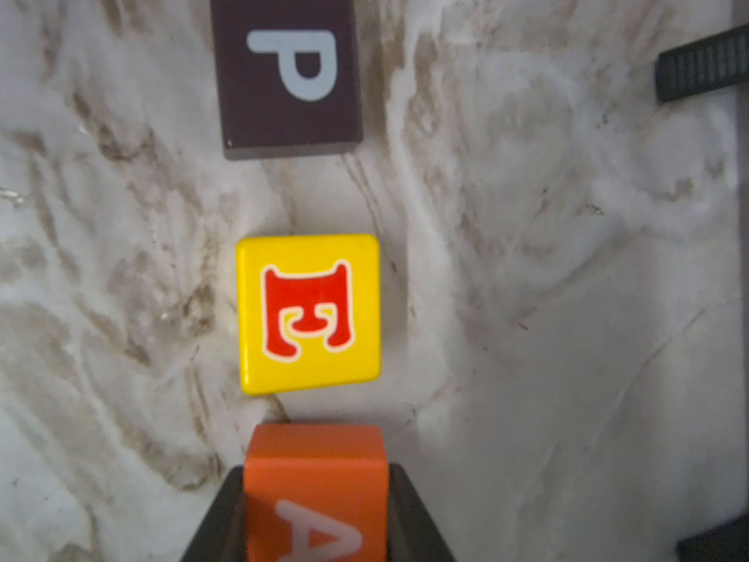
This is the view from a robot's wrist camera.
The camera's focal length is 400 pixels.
### the depth at the block @ (307, 281)?
I'd say 80 mm.

### check: width of the block @ (307, 281) < 12 mm? Write 1 for yes and 0 for no.
0

